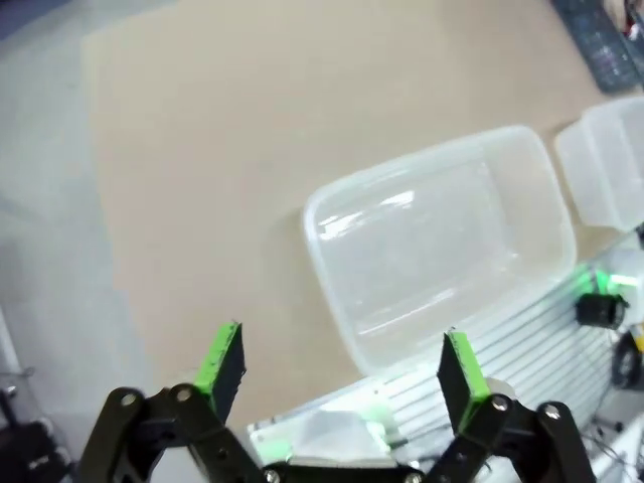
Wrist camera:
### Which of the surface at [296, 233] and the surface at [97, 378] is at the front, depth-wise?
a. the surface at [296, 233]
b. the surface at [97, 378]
a.

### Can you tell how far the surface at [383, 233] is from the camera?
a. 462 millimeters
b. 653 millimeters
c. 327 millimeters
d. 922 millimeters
a.

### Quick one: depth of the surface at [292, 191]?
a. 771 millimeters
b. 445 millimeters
b.

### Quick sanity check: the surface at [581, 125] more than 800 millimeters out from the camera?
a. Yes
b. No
b.

